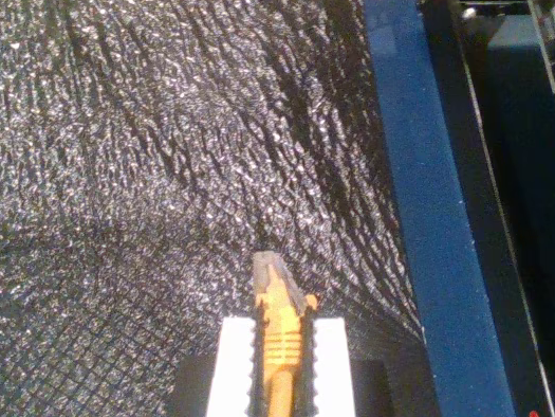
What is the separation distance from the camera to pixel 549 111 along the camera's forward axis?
0.525m

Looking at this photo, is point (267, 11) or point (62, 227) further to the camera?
point (267, 11)

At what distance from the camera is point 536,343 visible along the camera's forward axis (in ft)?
1.463

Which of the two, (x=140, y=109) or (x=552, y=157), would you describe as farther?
(x=552, y=157)

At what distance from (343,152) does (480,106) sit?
5.23 inches

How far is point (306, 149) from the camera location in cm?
43.7

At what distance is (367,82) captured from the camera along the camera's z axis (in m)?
0.463

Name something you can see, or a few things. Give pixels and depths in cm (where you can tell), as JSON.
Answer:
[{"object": "black mat", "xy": [133, 157], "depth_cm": 40.5}, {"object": "blue ledge", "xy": [419, 219], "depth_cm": 49.2}, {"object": "cable", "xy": [281, 351]}]

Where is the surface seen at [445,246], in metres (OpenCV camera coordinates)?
(0.128, 0.029, 0.491)

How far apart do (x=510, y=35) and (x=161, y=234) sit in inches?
13.67

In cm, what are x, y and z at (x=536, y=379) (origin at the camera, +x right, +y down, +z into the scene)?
(17.8, 11.7, 44.4)

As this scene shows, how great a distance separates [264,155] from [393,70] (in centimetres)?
16.0

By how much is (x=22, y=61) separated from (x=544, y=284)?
384 mm

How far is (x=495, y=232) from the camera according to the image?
1.564 ft

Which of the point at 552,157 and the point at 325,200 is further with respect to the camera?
the point at 552,157

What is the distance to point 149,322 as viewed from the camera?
1.290ft

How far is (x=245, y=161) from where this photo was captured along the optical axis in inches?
16.68

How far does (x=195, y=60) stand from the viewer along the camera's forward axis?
42.4cm
